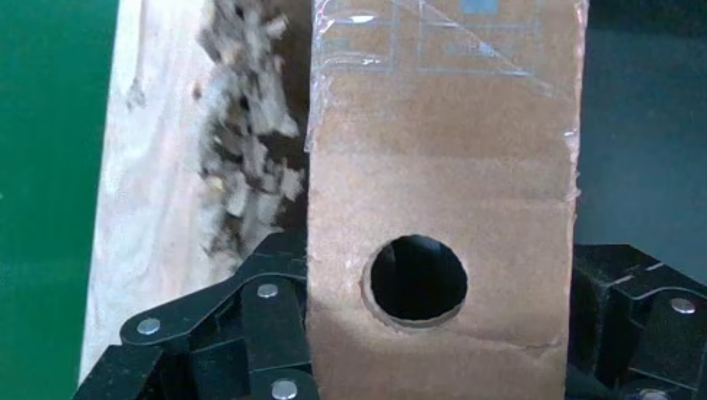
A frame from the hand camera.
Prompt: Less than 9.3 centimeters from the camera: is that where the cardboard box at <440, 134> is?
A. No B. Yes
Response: A

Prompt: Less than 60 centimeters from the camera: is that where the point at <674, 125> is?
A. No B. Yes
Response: B

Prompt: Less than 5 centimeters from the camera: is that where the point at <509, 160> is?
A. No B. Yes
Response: A

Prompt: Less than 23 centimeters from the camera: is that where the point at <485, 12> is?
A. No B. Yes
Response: B

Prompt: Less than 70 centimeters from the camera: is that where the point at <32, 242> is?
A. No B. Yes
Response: B

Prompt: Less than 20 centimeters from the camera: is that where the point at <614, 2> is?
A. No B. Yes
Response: A

